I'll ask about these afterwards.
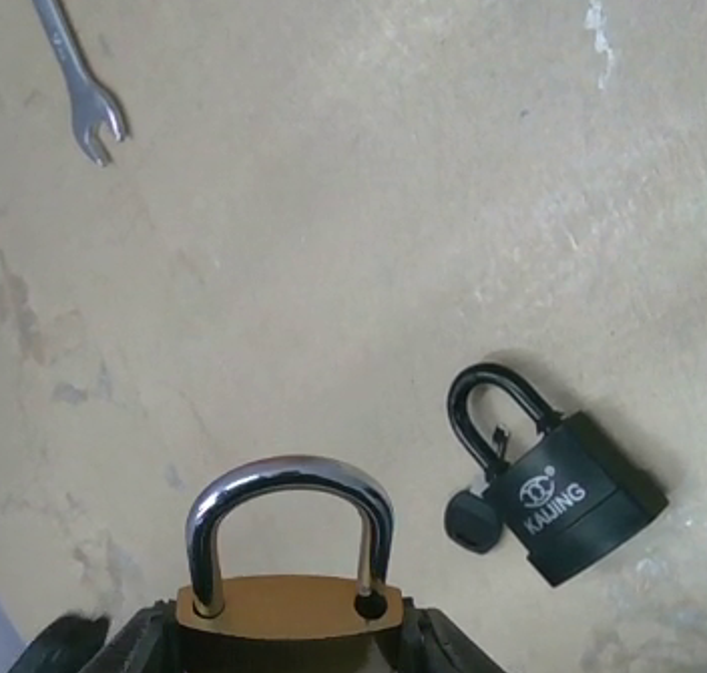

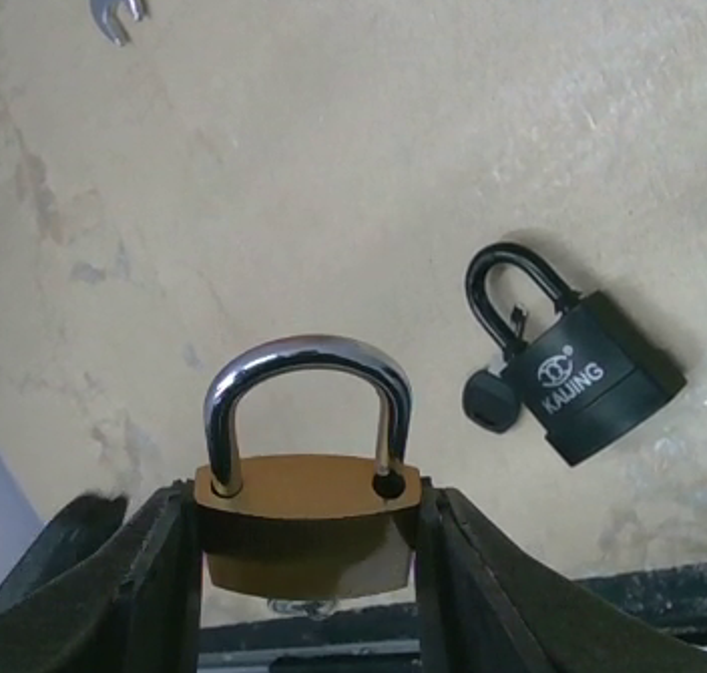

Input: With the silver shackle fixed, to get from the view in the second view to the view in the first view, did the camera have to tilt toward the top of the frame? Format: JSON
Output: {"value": "yes"}
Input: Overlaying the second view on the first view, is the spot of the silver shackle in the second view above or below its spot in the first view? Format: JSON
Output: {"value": "above"}
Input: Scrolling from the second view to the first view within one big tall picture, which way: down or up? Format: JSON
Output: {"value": "up"}
